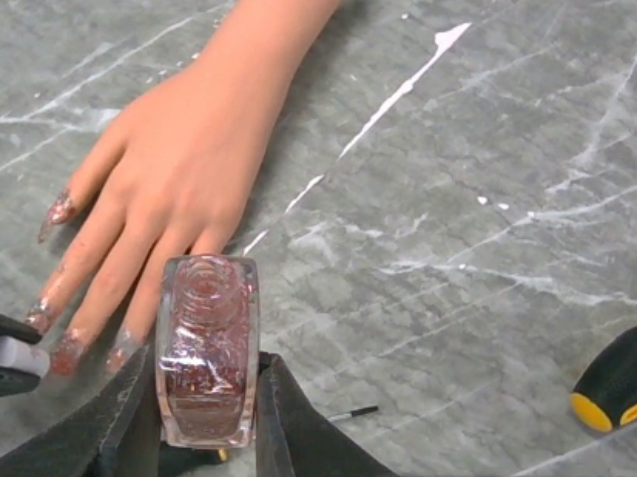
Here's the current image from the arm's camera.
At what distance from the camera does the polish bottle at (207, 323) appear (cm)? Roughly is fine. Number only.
13
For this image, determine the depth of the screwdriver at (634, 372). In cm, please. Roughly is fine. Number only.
28
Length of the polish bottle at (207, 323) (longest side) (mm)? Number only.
42
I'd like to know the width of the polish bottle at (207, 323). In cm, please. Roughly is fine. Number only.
2
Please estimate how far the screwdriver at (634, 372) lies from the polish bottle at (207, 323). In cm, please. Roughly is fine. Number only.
23
